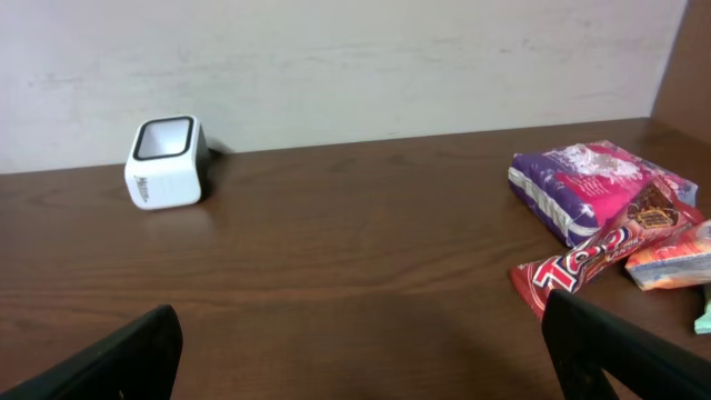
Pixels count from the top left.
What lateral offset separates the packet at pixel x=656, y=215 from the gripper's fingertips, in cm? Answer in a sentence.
Centering the tool tip on the packet at pixel x=656, y=215 calls for a sideways translation of 25.7 centimetres right.

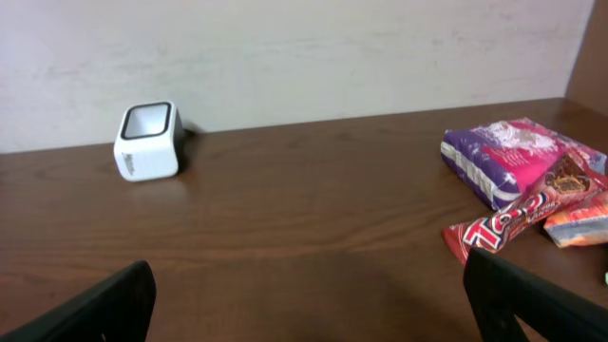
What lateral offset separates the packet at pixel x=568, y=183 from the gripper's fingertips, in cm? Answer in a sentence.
Centering the tool tip on the packet at pixel x=568, y=183 calls for a sideways translation of 25.9 centimetres right.

